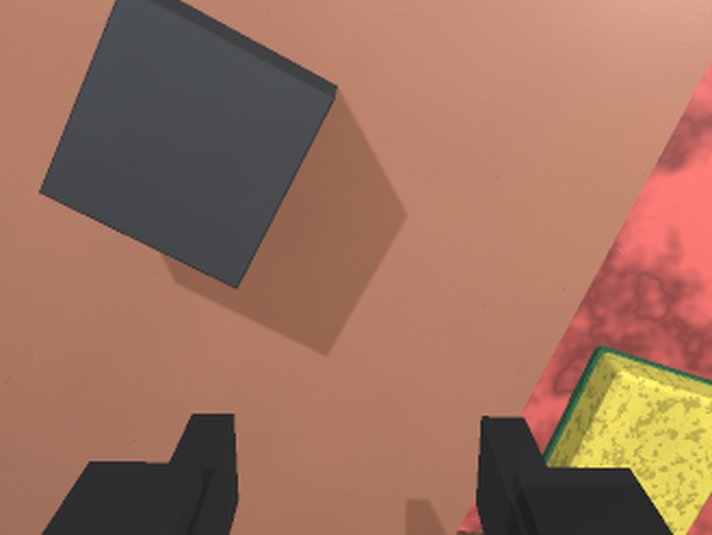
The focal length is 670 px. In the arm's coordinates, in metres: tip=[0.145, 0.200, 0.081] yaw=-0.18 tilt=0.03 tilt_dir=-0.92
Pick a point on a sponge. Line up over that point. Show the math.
Sponge: at (652, 429)
Going straight down, the gripper lands at: (351, 259)
Gap right in the picture ≈ 0.114 m
Gap up in the picture ≈ -0.060 m
Picture right, in the arm's axes = (cos(yaw), sin(yaw)) = (cos(-0.18), sin(-0.18)) = (0.984, -0.179)
Picture up, in the arm's axes = (-sin(yaw), cos(yaw)) = (0.179, 0.984)
Move = gap right × picture right + gap up × picture up = 0.114 × (0.984, -0.179) + (-0.060) × (0.179, 0.984) = (0.101, -0.079) m
Goal = tip + move = (0.145, 0.200) + (0.101, -0.079) = (0.246, 0.121) m
Length of the move = √(0.101² + (-0.079)²) = 0.128 m
Lined up to begin with (within 0.02 m)? 0.128 ≥ 0.02, so no
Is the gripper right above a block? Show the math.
Block: at (187, 135)
Going straight down, the gripper lands at: (351, 259)
Gap right in the picture ≈ -0.046 m
Gap up in the picture ≈ 0.056 m
Picture right, in the arm's axes = (cos(yaw), sin(yaw)) = (cos(-0.18), sin(-0.18)) = (0.984, -0.179)
Picture up, in the arm's axes = (-sin(yaw), cos(yaw)) = (0.179, 0.984)
Move = gap right × picture right + gap up × picture up = -0.046 × (0.984, -0.179) + 0.056 × (0.179, 0.984) = (-0.035, 0.063) m
Goal = tip + move = (0.145, 0.200) + (-0.035, 0.063) = (0.110, 0.263) m
Length of the move = √((-0.035)² + 0.063²) = 0.072 m
Lined up (within 0.02 m)? 0.072 ≥ 0.02, so no
